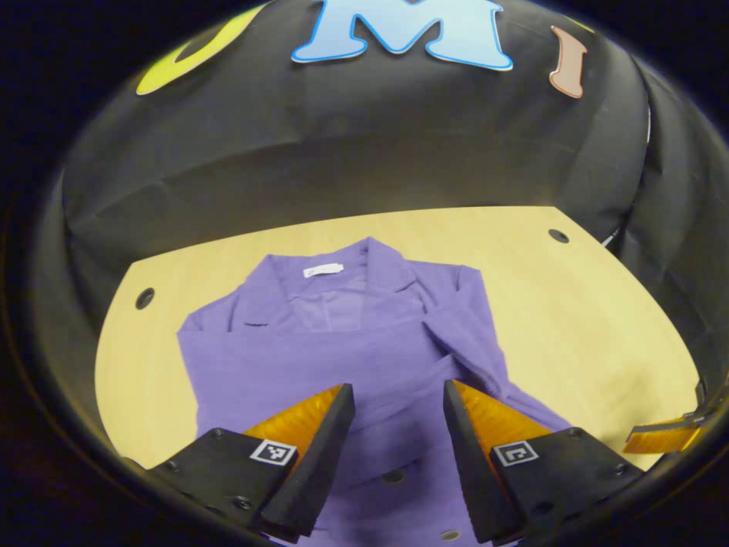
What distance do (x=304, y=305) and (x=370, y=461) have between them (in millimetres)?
215

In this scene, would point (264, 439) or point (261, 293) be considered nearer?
point (264, 439)

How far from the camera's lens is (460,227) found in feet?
1.445

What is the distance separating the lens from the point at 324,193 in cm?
44.6

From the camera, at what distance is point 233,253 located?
16.45 inches

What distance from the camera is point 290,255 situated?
1.320 feet

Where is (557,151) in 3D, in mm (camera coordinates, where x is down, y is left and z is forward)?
(-307, -398, 341)

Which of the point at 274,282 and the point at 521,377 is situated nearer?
the point at 521,377

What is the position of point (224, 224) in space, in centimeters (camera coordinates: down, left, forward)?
(-11.9, 30.6, 45.9)

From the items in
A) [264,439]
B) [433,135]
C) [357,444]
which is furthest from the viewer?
[433,135]

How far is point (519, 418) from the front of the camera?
0.080m

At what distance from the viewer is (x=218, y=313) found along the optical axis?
29.1 cm

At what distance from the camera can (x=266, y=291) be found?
1.045ft

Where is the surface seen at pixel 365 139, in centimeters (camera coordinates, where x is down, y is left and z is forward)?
(-25.2, 0.7, 35.4)

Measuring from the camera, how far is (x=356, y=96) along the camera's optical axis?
279 mm

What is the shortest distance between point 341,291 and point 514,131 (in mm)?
443

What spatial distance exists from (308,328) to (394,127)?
1.188ft

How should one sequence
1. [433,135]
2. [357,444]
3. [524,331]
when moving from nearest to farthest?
1. [357,444]
2. [524,331]
3. [433,135]

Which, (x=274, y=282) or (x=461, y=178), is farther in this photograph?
(x=461, y=178)

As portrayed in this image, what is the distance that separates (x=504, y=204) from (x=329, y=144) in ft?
1.378

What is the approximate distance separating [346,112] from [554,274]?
458mm

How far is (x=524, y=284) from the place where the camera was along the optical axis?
0.320 meters

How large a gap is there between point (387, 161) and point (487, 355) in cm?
38.5
